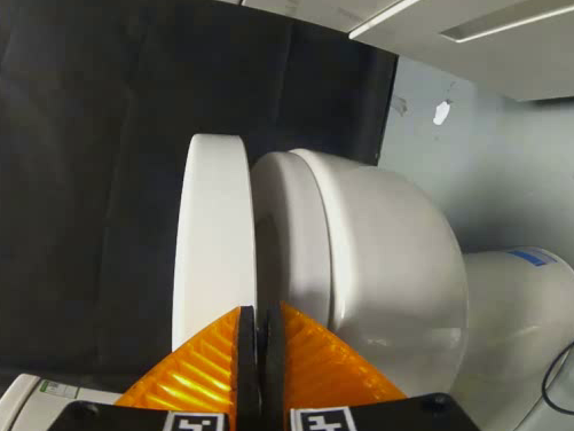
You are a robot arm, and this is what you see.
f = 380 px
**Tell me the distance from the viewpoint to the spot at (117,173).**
About 34.2 inches

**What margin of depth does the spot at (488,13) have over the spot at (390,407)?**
About 5.0 inches

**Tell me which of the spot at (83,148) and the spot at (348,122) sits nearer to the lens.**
The spot at (83,148)

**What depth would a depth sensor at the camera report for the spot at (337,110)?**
About 38.8 inches

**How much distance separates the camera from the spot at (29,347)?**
About 37.1 inches

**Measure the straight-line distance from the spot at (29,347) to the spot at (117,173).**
About 29.8 inches

